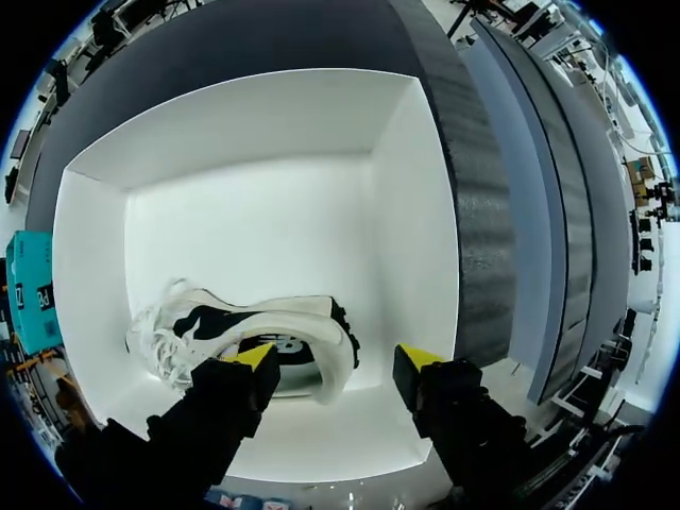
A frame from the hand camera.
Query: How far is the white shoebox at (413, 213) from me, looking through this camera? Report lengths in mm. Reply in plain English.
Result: Looking through the camera, the white shoebox at (413, 213) is about 160 mm away.
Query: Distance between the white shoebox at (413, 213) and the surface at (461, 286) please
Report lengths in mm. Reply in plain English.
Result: As the crow flies, the white shoebox at (413, 213) to the surface at (461, 286) is 171 mm.
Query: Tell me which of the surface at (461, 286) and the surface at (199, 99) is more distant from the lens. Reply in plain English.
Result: Given the surface at (461, 286) and the surface at (199, 99), the farther one from the lens is the surface at (461, 286).
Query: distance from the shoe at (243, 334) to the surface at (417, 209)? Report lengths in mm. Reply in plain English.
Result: The estimated distance from the surface at (417, 209) to the shoe at (243, 334) is 162 mm.
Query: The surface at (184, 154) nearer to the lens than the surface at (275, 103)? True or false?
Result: false
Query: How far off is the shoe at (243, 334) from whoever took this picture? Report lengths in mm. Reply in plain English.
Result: The estimated depth of the shoe at (243, 334) from the camera is 159 mm.
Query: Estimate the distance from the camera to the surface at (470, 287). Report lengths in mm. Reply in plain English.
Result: The camera sees the surface at (470, 287) at a depth of 271 mm.
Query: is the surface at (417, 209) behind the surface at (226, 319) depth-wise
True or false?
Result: false
